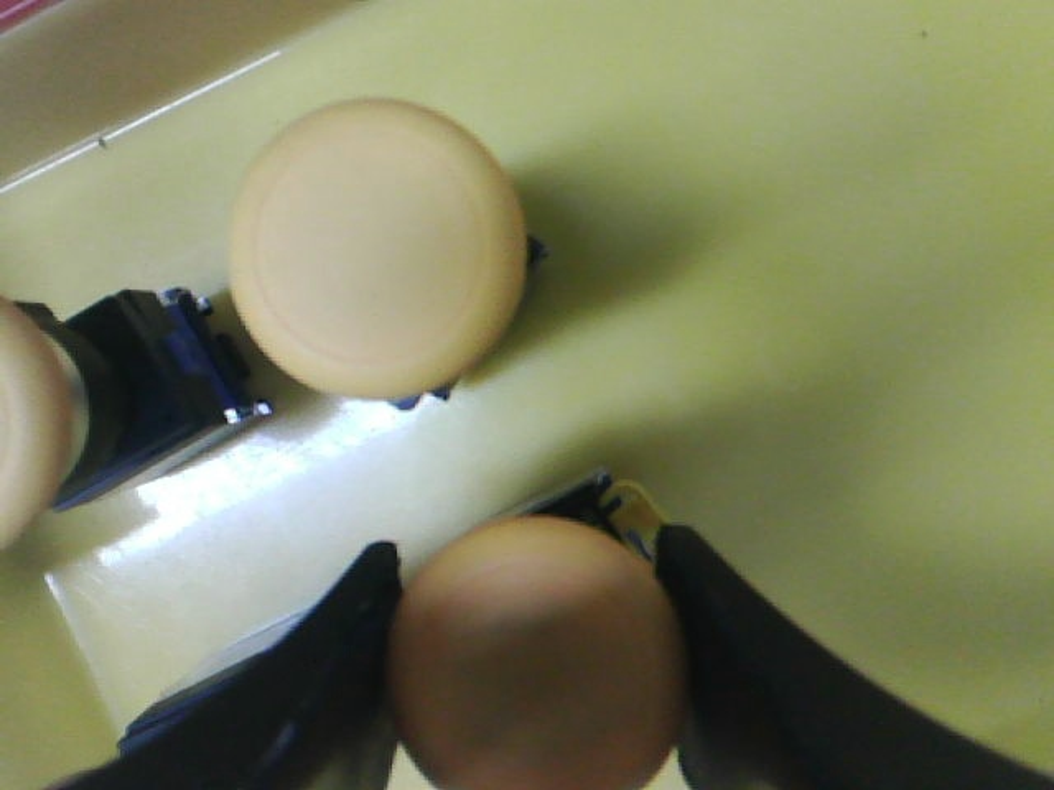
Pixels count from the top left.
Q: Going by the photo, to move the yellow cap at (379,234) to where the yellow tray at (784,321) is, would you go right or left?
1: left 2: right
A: 2: right
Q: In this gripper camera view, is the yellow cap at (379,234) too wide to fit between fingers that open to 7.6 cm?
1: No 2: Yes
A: 1: No
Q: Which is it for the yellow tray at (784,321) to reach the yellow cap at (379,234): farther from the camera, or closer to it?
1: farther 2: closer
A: 2: closer
